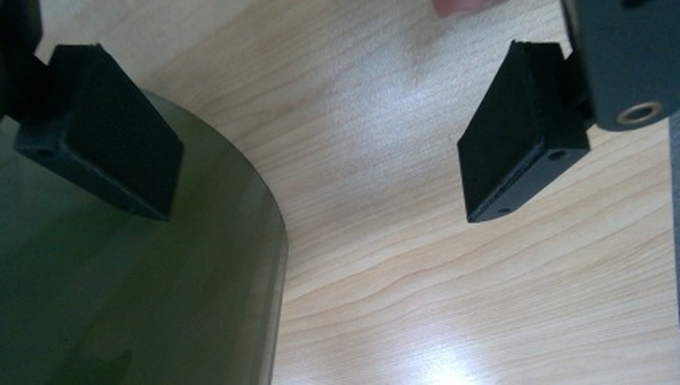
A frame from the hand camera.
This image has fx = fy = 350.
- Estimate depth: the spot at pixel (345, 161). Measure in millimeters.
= 154
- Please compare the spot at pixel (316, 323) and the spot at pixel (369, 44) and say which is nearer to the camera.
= spot at pixel (369, 44)
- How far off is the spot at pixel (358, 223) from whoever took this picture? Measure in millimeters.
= 173
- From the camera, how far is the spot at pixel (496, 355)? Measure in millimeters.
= 225
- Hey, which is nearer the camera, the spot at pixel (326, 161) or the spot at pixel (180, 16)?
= spot at pixel (180, 16)
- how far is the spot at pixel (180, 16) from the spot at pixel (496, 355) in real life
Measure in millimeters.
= 253
